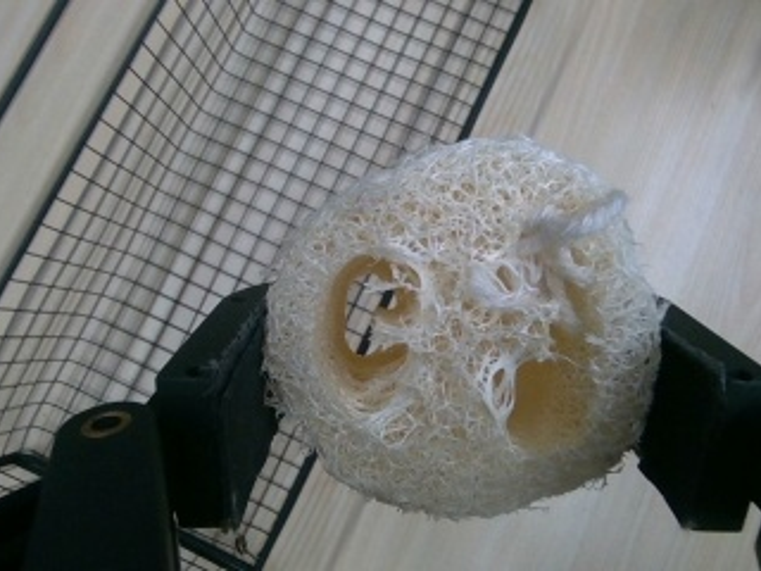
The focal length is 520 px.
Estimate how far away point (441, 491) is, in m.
0.07
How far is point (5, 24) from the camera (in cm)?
29.9
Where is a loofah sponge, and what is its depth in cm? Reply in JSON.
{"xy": [462, 324], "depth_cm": 6.5}
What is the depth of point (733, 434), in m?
0.07
